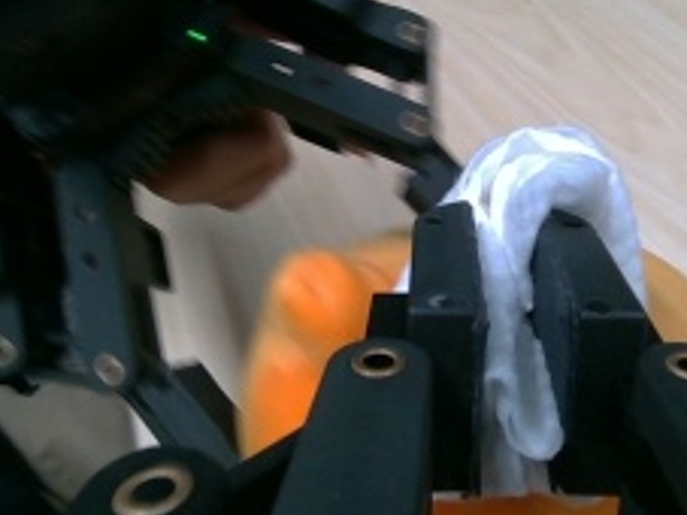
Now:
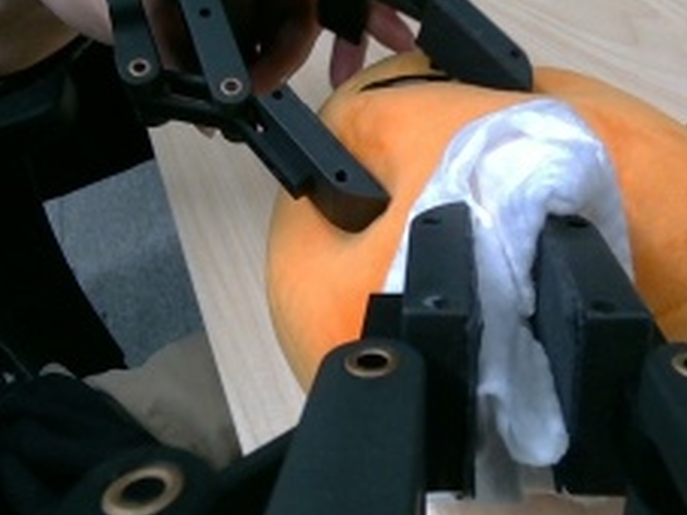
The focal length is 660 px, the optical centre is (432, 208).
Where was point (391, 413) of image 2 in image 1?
on the gripper
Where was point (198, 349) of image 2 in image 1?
hidden
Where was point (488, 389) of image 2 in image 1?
moved
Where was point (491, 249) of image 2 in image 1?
moved
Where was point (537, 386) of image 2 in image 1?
moved
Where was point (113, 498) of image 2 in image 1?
on the gripper
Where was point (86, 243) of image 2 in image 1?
out of view
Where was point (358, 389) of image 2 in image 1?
on the gripper
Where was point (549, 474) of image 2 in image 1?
on the gripper
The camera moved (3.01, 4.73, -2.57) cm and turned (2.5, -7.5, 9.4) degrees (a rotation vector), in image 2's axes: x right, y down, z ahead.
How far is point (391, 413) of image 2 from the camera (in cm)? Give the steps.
Same point in image 1: it moves with the camera, so can't triangulate
Depth by eye ≈ 6.0 cm
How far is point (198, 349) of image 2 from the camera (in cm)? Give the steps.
Same point in image 1: hidden, so can't triangulate
Depth by eye ≈ 37.8 cm
